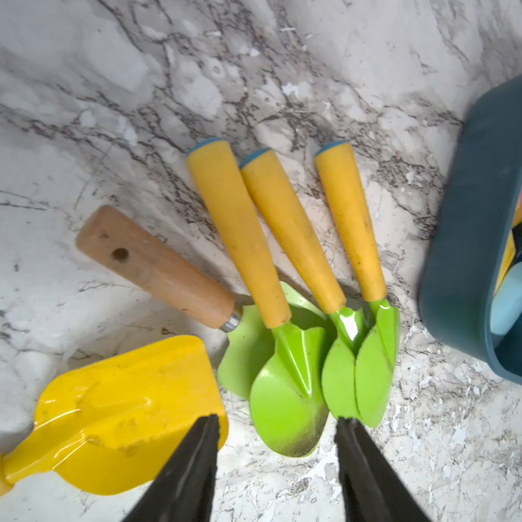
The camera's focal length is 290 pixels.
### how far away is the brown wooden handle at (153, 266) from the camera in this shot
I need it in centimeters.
14 centimeters

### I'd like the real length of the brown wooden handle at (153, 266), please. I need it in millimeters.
80 millimeters

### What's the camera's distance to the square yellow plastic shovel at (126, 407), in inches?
6 inches

